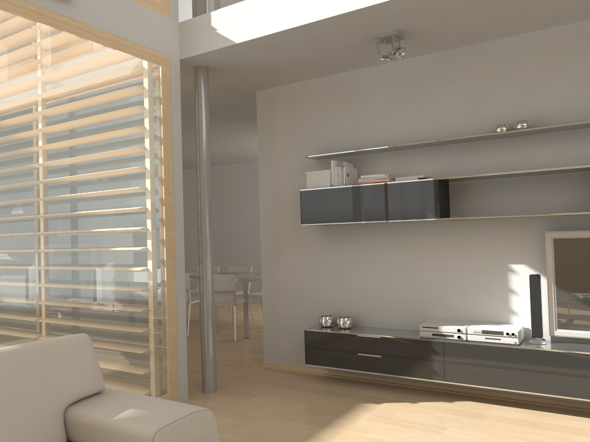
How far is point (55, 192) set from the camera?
3.12m

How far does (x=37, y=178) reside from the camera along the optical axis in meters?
3.03

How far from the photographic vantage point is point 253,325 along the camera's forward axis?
7.27 metres

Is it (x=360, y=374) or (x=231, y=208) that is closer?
(x=360, y=374)

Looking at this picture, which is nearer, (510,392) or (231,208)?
(510,392)

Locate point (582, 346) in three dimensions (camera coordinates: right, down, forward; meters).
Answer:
(1.94, 0.85, 3.45)

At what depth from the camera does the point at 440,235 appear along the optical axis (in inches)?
160

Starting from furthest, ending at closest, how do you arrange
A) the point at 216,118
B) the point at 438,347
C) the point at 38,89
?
1. the point at 216,118
2. the point at 438,347
3. the point at 38,89

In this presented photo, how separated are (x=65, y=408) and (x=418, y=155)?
123 inches

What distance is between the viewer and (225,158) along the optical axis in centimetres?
931

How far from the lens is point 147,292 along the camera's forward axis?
3710mm

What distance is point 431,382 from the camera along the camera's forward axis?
13.5 feet

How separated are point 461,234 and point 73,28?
311 centimetres

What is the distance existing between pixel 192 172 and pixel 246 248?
6.82 ft

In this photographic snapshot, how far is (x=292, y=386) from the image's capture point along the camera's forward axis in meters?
4.28

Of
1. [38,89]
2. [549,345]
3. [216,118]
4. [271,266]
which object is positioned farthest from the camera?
[216,118]

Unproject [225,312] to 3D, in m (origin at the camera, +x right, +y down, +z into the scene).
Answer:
(-1.17, 1.54, 8.63)

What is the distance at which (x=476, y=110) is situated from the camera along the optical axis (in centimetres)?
393

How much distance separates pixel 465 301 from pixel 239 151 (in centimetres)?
545

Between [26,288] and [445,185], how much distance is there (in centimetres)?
296

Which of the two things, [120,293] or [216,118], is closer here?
[120,293]

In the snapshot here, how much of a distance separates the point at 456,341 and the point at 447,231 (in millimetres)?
864

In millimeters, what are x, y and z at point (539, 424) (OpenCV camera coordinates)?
(1575, 1314, 3297)
